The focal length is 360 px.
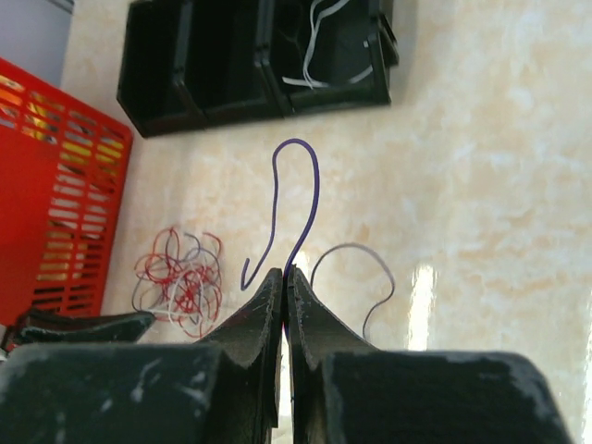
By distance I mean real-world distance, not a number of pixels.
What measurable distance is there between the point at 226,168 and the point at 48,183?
23.8 cm

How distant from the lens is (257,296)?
110 mm

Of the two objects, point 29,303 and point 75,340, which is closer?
point 75,340

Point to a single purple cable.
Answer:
[316, 186]

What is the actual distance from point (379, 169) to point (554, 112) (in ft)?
0.510

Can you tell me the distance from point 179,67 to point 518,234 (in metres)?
0.401

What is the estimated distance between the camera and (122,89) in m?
0.487

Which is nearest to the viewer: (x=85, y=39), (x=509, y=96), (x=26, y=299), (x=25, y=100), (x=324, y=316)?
(x=324, y=316)

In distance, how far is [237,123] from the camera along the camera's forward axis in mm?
446

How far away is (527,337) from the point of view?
0.967 ft

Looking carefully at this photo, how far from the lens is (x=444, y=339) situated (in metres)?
0.326

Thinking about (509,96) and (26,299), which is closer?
(509,96)

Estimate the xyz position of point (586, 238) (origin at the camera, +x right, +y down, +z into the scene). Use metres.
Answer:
(0.230, 0.010, 0.283)

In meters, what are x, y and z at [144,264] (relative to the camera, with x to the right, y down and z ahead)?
(-0.225, 0.058, 0.538)

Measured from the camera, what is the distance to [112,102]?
0.631 m

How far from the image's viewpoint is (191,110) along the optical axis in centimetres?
44.9

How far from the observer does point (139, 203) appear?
0.562 meters

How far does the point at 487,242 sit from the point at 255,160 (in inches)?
10.94
